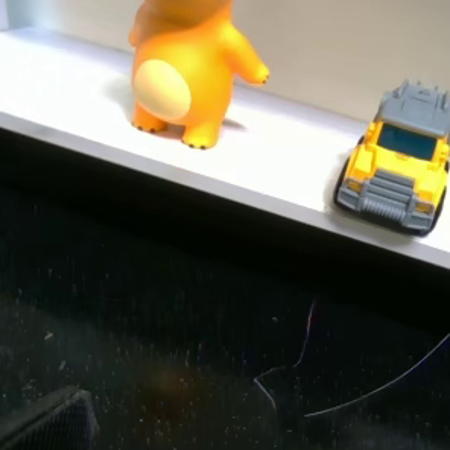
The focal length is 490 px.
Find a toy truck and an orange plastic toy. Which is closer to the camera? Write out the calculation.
Toy truck: at (389, 190), depth ~ 26.5 cm
Orange plastic toy: at (193, 50), depth ~ 30.4 cm
Compare the depths: 26.5 < 30.4
Closer: toy truck
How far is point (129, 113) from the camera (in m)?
0.36
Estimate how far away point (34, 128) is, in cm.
32.3
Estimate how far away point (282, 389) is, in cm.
30.2
